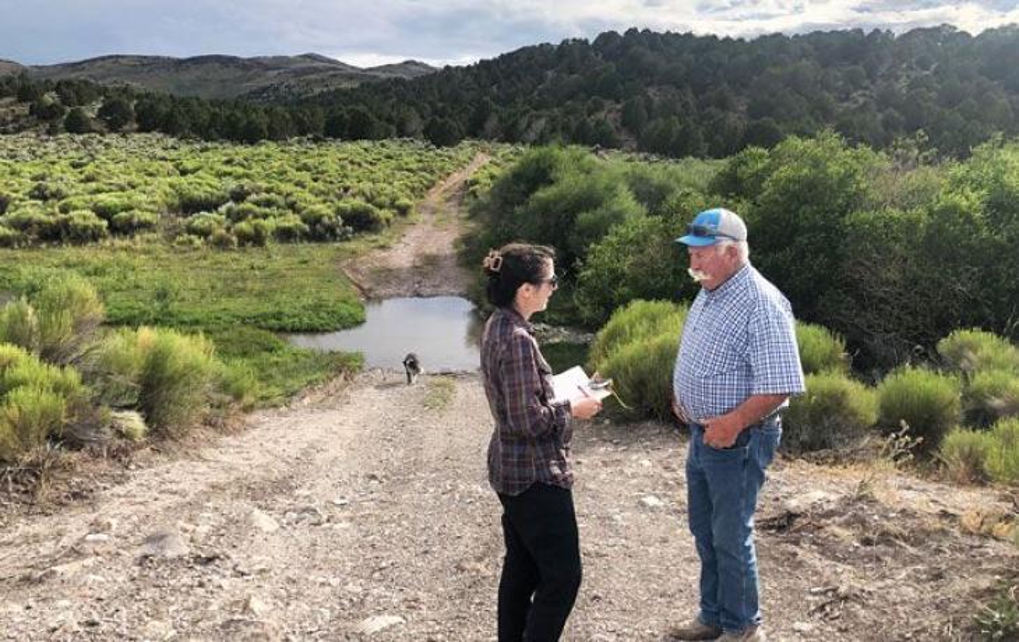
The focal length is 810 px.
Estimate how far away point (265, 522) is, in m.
6.50
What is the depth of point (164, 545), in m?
5.70
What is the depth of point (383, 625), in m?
4.78
